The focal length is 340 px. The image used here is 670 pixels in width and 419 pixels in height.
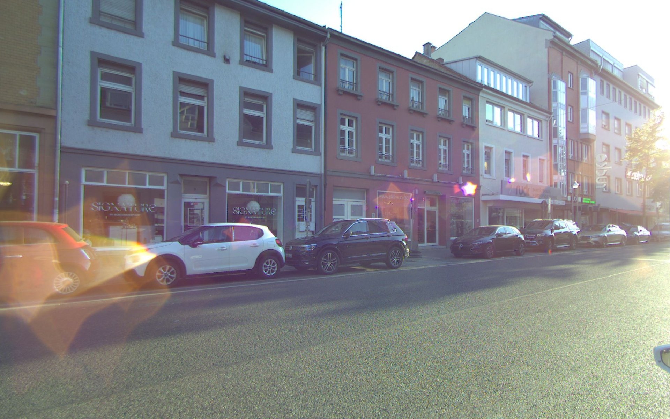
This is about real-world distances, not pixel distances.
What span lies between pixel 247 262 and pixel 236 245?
54 cm

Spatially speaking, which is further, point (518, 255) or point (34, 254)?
point (518, 255)

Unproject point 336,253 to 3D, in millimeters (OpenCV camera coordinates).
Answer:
(-39, 1202, 10351)

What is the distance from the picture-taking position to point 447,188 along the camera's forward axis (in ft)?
67.5

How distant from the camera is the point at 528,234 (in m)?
18.8

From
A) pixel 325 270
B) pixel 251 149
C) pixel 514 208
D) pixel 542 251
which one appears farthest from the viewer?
pixel 514 208

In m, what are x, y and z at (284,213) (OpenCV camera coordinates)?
(-2.23, 0.06, 14.33)

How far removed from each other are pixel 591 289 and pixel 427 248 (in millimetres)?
11119

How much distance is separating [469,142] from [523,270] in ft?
44.6

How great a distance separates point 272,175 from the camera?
14070 mm

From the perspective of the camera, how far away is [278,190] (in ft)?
48.1

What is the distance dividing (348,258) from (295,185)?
5.50 meters

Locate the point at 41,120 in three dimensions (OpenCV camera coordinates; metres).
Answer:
(-8.59, -2.55, 9.96)

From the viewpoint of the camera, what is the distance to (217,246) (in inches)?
336

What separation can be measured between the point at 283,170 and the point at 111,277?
285 inches

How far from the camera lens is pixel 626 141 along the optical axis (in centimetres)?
3148

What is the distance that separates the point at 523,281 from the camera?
8.19 m

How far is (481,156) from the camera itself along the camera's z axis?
22.6 m

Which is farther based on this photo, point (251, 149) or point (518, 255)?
point (518, 255)

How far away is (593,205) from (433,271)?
28204mm

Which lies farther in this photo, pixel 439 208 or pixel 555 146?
pixel 555 146

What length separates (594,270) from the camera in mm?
9961

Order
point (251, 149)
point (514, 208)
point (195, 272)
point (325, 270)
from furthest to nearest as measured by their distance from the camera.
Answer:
point (514, 208) → point (251, 149) → point (325, 270) → point (195, 272)
